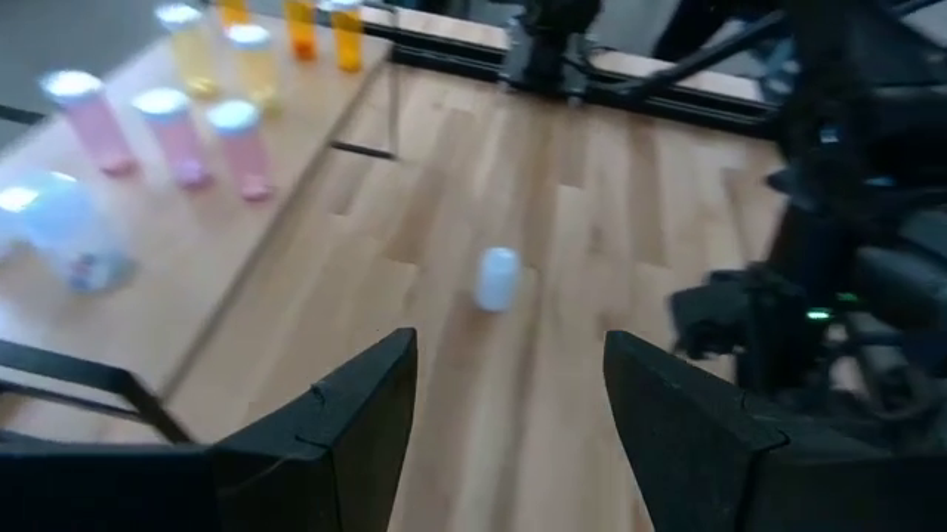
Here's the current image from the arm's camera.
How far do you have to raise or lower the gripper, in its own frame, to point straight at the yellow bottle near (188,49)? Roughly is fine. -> In the gripper's own frame, the vertical correction needed to align with the yellow bottle near (188,49) is 9cm up.
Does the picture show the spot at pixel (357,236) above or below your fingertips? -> The spot at pixel (357,236) appears above the fingertips in the picture.
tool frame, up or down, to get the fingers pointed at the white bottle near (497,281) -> In the end effector's frame, pointing straight at the white bottle near (497,281) requires the gripper to move down.
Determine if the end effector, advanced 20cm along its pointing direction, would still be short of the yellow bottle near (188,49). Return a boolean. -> True
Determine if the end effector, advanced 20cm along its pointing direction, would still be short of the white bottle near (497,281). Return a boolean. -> True
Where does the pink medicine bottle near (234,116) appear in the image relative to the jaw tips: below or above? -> In the image, the pink medicine bottle near (234,116) is above the jaw tips.
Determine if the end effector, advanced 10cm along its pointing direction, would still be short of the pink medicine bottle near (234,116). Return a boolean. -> True
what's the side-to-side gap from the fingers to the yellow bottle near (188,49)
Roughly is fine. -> 23cm left to line up with the yellow bottle near (188,49).
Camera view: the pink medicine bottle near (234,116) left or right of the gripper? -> Should be left.
